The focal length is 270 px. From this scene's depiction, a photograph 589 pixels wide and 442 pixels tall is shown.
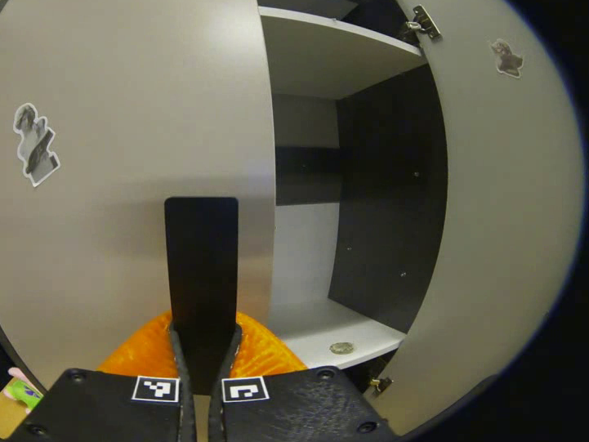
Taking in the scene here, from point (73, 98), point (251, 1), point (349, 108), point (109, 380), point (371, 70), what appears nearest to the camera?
point (109, 380)

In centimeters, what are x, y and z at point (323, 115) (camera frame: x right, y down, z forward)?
(6.9, -22.5, 47.2)

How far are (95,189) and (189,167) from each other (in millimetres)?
64

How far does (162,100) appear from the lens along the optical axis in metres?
0.133

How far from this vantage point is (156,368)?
7.7 centimetres

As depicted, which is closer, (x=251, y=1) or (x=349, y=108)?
(x=251, y=1)

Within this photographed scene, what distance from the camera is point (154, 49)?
0.122m

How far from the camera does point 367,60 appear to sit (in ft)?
0.838

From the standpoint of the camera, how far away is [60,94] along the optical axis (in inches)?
3.89

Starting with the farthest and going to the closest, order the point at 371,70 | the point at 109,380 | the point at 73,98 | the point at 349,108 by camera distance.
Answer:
the point at 349,108 > the point at 371,70 > the point at 73,98 > the point at 109,380

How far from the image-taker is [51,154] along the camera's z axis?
10.6 cm

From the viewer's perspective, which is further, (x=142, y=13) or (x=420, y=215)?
(x=420, y=215)

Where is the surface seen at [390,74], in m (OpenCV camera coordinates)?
(0.154, -0.216, 0.298)

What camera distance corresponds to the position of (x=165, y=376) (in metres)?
0.073

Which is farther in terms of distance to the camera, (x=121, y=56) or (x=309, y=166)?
(x=309, y=166)

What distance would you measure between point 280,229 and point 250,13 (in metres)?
0.390

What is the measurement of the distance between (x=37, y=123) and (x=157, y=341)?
17.2 centimetres

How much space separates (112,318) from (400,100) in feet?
1.385

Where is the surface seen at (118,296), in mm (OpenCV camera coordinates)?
(-115, 65, 144)

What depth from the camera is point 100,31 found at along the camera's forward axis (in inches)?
3.89

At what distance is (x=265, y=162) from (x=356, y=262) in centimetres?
34.9

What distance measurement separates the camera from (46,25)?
0.072m

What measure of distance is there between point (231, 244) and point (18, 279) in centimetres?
17.1
